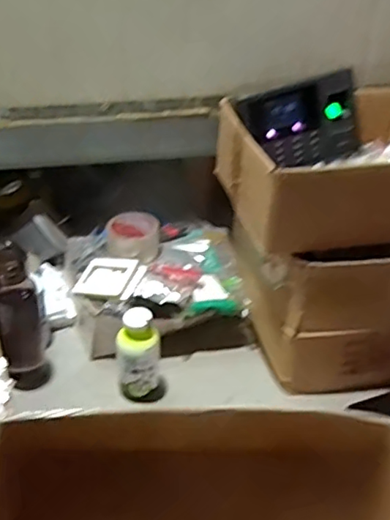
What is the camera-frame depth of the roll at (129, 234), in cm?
98.3
